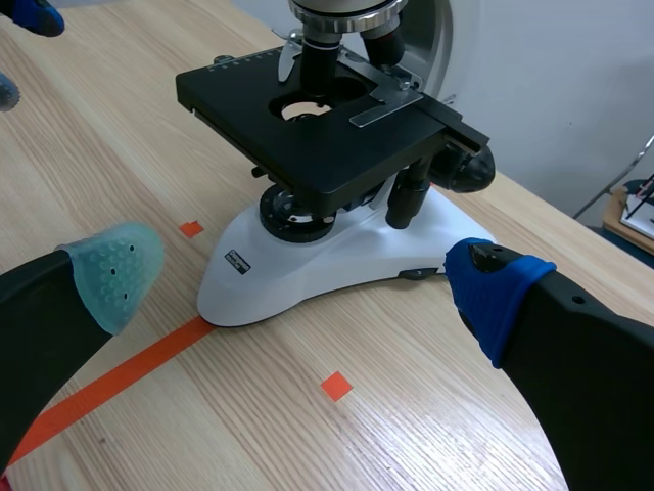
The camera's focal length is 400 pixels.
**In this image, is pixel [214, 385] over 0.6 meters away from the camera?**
nope

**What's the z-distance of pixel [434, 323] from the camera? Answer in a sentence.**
The distance from the camera to pixel [434, 323] is 38.1 centimeters.

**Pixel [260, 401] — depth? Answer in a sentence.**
Pixel [260, 401] sits 30.8 centimeters from the camera.

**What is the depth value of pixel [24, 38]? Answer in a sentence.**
From where the picture was taken, pixel [24, 38] is about 59.8 centimeters away.

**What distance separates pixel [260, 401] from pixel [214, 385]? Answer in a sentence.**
In the real scene, pixel [260, 401] and pixel [214, 385] are separated by 3.8 centimeters, point to point.

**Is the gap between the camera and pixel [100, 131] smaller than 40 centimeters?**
nope

